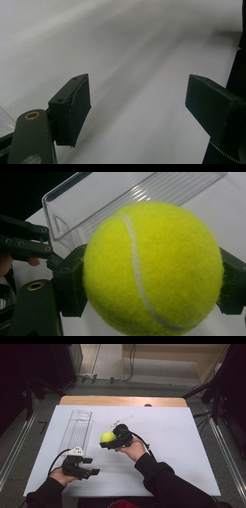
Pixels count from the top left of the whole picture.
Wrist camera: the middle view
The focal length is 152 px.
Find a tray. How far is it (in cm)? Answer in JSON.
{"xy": [127, 196], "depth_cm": 27.8}
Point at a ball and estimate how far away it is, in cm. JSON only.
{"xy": [151, 268], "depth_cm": 5.6}
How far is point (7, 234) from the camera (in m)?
0.16
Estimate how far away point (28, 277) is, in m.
0.27
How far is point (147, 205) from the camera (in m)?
0.07
